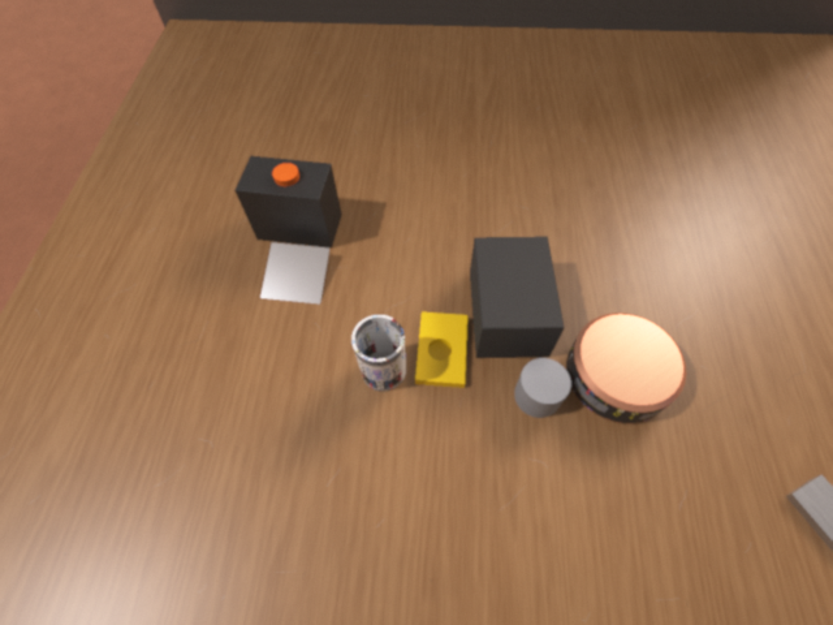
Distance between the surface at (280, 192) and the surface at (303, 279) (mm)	80
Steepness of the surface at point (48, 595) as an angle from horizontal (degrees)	0
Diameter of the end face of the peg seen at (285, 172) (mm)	22
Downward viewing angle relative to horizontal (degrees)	59
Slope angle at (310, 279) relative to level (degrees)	17
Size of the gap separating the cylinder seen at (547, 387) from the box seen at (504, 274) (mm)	15
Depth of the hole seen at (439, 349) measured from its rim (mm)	6
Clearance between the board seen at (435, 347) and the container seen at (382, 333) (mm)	9
